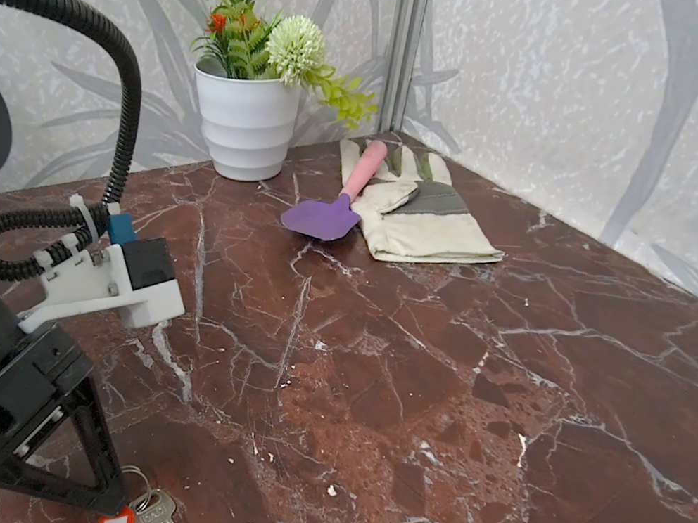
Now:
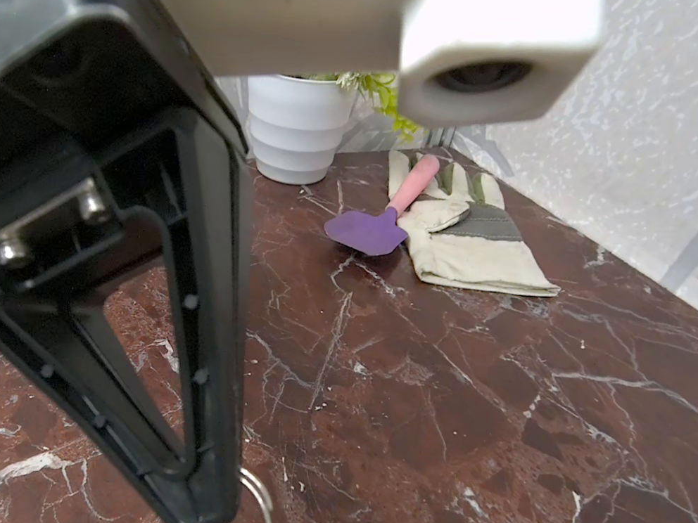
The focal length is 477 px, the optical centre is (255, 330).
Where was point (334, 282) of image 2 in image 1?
[293, 269]
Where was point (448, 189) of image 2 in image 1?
[398, 171]
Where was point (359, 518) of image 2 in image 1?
[325, 479]
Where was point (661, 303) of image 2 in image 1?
[599, 257]
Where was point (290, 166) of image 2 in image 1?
[246, 164]
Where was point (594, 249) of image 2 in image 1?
[536, 214]
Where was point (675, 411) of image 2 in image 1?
[611, 353]
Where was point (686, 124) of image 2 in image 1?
[607, 89]
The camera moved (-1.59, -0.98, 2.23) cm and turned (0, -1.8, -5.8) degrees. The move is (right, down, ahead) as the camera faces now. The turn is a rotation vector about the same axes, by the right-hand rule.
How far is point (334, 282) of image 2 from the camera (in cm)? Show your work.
Same point in image 1: (293, 269)
Lens distortion: small
Corrected for the turn = (293, 269) rotated by (0, 1.8, 5.8) degrees = (314, 274)
Disparity in x = 314 − 334 = -20 px
Pixels from centre = 314 − 255 = 59 px
Depth = (focal length × move right − pixels from centre × move ahead) / disparity = (477 × (-1.59) − 59 × 2.23) / (-20) = (-758.43 − 131.57) / (-20) = -890 / (-20) = 44.5 cm
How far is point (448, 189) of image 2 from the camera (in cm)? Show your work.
Same point in image 1: (398, 171)
Lens distortion: small, but non-square pixels can throw off triangulation
Estimated depth ≈ 58.0 cm
